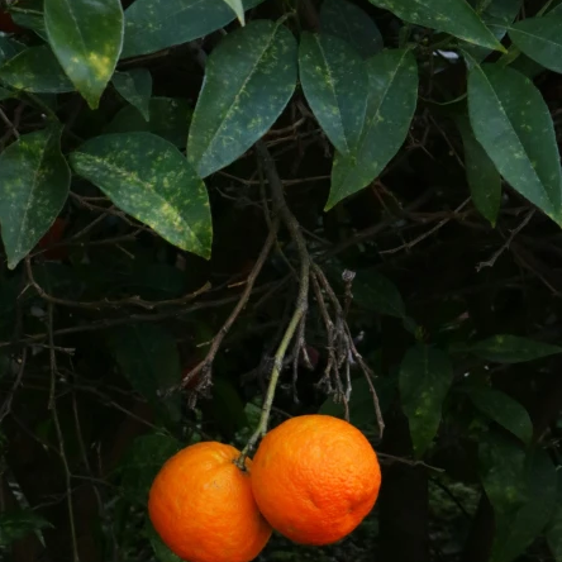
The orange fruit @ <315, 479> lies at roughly 108.4 cm from the camera.
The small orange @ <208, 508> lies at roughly 112.1 cm from the camera.
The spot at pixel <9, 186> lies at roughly 103.0 cm from the camera.
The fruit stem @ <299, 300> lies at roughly 103.0 cm from the camera.
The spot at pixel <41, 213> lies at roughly 103.1 cm from the camera.
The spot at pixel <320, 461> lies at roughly 109.2 cm from the camera.
